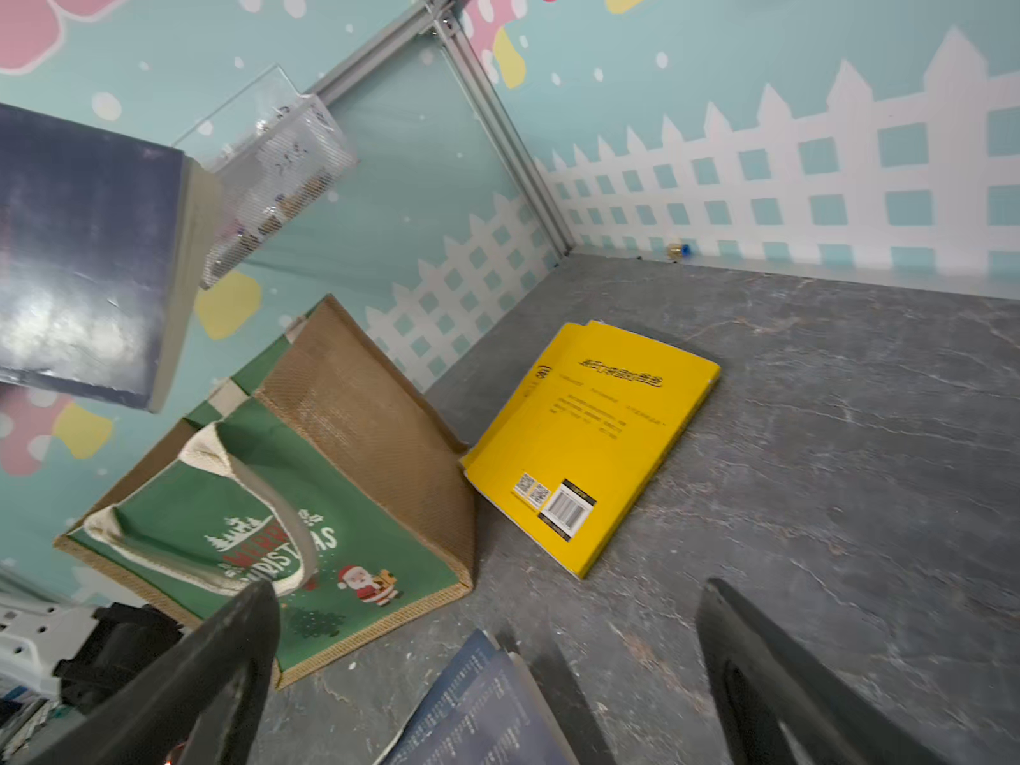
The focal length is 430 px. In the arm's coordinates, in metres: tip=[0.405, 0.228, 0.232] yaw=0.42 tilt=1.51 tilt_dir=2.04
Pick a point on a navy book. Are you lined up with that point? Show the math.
Navy book: at (18, 232)
Going straight down, the gripper lands: below the image
Gap right in the image ≈ -0.190 m
Gap up in the image ≈ 0.166 m
Image right, in the arm's axes = (cos(yaw), sin(yaw)) = (cos(0.42), sin(0.42)) = (0.913, 0.408)
Image up, in the arm's axes = (-sin(yaw), cos(yaw)) = (-0.408, 0.913)
Move = gap right · image right + gap up · image up = -0.190 · (0.913, 0.408) + 0.166 · (-0.408, 0.913) = (-0.241, 0.074) m
Goal = tip + move = (0.405, 0.228) + (-0.241, 0.074) = (0.164, 0.302) m
Distance to move = √((-0.241)² + 0.074²) = 0.252 m
Lined up (within 0.02 m)? 0.252 ≥ 0.02, so no
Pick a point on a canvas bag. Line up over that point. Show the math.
Canvas bag: at (319, 529)
Going straight down, the gripper lands: below the image
Gap right in the image ≈ -0.230 m
Gap up in the image ≈ 0.187 m
Image right, in the arm's axes = (cos(yaw), sin(yaw)) = (cos(0.42), sin(0.42)) = (0.913, 0.408)
Image up, in the arm's axes = (-sin(yaw), cos(yaw)) = (-0.408, 0.913)
Move = gap right · image right + gap up · image up = -0.230 · (0.913, 0.408) + 0.187 · (-0.408, 0.913) = (-0.286, 0.077) m
Goal = tip + move = (0.405, 0.228) + (-0.286, 0.077) = (0.119, 0.305) m
Distance to move = √((-0.286)² + 0.077²) = 0.296 m
Lined up to begin with (within 0.02 m)? 0.296 ≥ 0.02, so no
